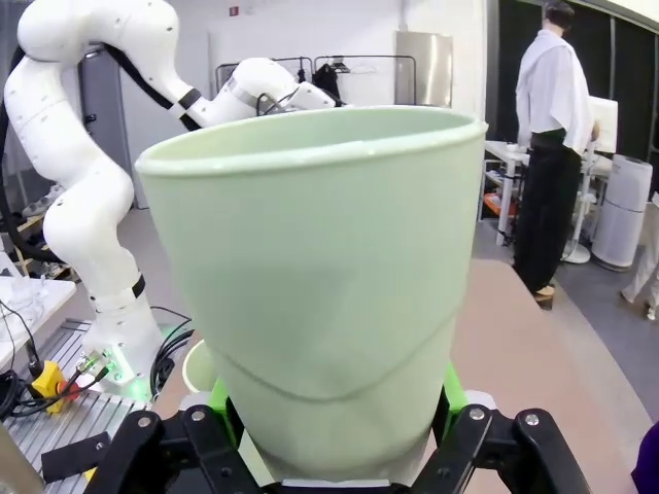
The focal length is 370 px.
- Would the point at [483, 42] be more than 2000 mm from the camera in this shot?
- Yes
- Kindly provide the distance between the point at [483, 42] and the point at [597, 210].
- 2063 mm
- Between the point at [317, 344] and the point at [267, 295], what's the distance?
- 14 mm
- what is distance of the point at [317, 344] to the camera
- 71 mm
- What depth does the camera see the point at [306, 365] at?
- 75 mm
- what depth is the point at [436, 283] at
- 72 mm
